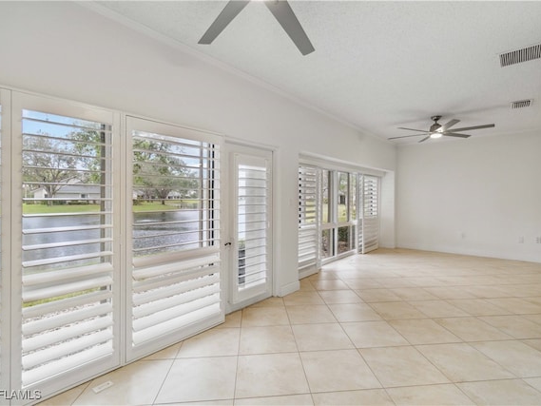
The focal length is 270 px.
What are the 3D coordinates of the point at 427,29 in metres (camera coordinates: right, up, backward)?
(1.32, 1.45, -2.21)

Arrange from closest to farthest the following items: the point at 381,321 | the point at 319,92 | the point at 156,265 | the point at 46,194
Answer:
1. the point at 46,194
2. the point at 156,265
3. the point at 381,321
4. the point at 319,92

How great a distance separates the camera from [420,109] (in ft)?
13.8

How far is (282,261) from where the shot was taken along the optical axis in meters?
3.63

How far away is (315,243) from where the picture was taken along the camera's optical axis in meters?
4.74

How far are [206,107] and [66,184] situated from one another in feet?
4.61

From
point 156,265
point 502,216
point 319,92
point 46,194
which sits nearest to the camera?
point 46,194

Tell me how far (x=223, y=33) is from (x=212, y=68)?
1.56 feet

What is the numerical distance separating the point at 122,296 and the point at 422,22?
3222 millimetres

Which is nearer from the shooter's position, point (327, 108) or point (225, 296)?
point (225, 296)

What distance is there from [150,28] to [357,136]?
4079mm

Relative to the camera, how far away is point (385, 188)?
278 inches

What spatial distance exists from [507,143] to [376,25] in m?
5.52

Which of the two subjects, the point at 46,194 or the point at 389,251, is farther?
the point at 389,251

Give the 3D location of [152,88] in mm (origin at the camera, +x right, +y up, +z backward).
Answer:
(-1003, 975, -2336)

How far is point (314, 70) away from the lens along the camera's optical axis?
2994mm

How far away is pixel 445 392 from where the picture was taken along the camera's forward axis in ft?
5.93

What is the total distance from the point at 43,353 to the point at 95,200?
1.05 meters

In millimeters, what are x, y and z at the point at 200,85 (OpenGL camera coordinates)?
(-688, 1162, -2678)

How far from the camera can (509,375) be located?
197 centimetres

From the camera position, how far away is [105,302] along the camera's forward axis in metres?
2.16

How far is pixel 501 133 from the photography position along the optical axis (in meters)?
5.67

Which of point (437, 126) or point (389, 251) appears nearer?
point (437, 126)
